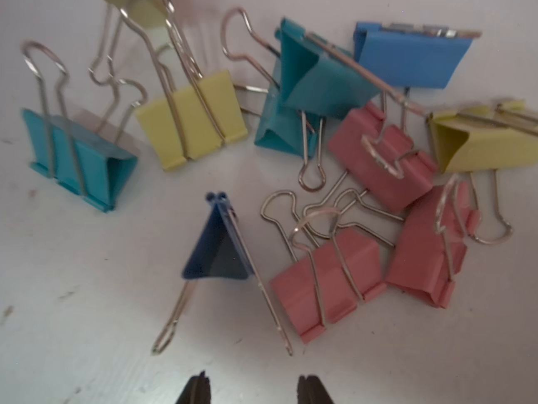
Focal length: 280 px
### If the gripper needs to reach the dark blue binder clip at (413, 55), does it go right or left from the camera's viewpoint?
right

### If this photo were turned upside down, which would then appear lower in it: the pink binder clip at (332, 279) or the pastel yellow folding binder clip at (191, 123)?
the pastel yellow folding binder clip

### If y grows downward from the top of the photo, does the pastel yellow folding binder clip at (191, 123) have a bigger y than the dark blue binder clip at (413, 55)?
yes

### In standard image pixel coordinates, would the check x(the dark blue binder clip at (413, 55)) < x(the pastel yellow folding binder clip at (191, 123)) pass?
no

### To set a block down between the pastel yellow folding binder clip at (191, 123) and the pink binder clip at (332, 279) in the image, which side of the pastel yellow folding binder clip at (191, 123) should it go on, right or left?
right

